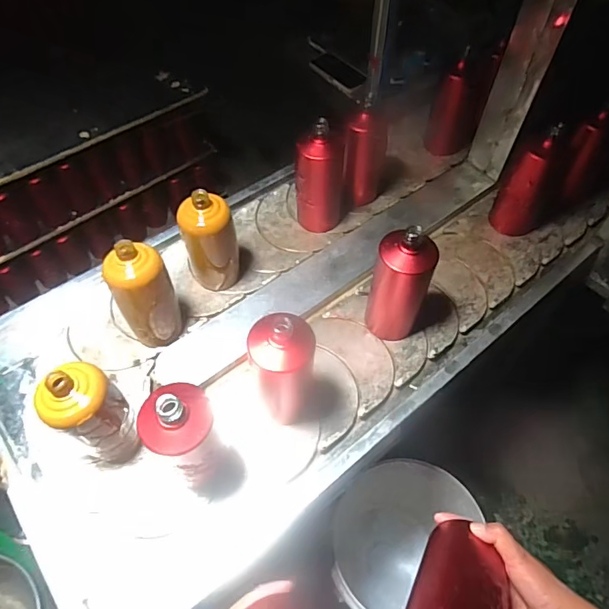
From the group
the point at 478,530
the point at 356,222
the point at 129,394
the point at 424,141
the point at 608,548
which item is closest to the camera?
the point at 478,530

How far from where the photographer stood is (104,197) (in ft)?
4.76

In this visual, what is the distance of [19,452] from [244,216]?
1.746 ft

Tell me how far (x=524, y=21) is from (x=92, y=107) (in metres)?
1.15

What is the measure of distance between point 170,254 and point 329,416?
0.41 metres

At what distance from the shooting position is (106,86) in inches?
55.20

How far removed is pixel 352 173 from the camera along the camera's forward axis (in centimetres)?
88.5

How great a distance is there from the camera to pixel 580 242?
87.0 cm

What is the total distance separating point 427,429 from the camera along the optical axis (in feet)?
4.22

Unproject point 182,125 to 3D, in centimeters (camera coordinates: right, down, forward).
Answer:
(-38.2, -56.0, 148.5)

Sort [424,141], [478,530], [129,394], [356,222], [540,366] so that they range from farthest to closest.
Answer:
[540,366], [424,141], [356,222], [129,394], [478,530]

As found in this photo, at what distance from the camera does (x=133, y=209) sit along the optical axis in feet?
5.12

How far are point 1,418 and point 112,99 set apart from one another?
104.6 cm

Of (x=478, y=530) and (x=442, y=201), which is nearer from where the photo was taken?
(x=478, y=530)

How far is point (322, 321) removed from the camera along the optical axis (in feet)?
2.58

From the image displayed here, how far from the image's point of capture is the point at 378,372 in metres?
0.73

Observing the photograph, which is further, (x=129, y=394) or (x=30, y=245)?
(x=30, y=245)

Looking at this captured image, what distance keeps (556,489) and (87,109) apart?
5.442 feet

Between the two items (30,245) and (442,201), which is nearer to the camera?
(442,201)

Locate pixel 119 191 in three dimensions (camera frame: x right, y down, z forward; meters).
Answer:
(-0.579, -0.352, 1.481)

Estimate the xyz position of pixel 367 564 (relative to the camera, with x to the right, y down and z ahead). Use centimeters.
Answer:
(15.7, 64.5, 117.5)

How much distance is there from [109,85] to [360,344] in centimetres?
117.1

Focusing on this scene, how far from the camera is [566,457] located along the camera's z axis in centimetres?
125.3
